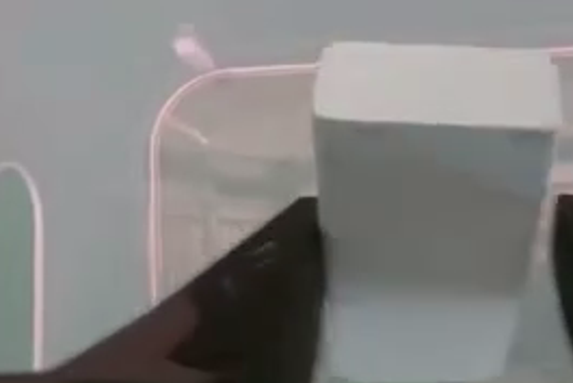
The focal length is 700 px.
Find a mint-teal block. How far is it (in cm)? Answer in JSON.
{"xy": [431, 206], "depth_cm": 9.7}
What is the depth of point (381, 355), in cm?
12.0
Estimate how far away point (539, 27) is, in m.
0.20
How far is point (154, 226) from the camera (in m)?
0.18
